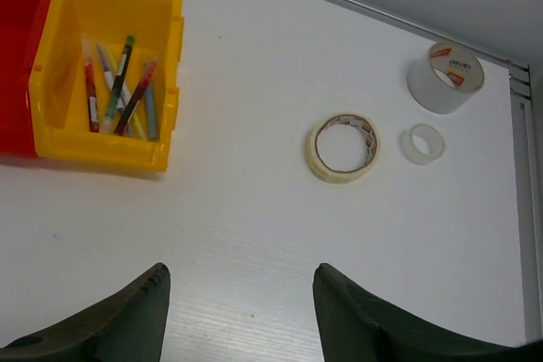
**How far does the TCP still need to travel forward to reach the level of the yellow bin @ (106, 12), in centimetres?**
33.8 centimetres

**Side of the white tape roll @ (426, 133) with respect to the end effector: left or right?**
right

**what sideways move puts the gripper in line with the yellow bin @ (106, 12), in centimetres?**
left by 14.3 centimetres

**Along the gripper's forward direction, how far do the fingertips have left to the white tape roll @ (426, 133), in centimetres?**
31.2 centimetres

